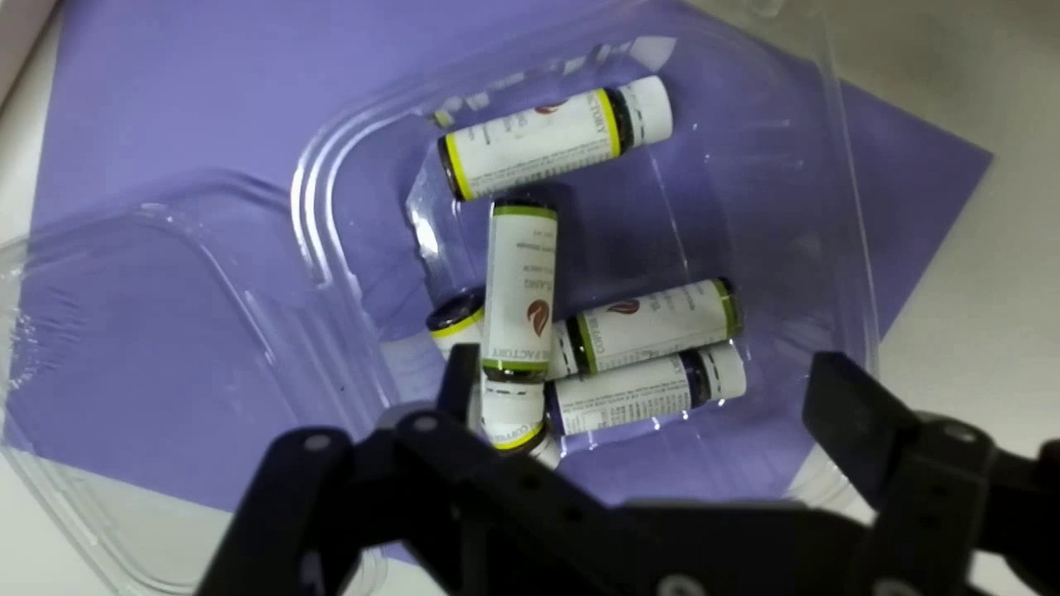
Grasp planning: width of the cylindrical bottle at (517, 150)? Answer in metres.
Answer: 0.023 meters
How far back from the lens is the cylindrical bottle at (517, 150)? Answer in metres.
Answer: 0.202 meters
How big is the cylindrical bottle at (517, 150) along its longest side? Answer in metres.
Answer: 0.078 meters
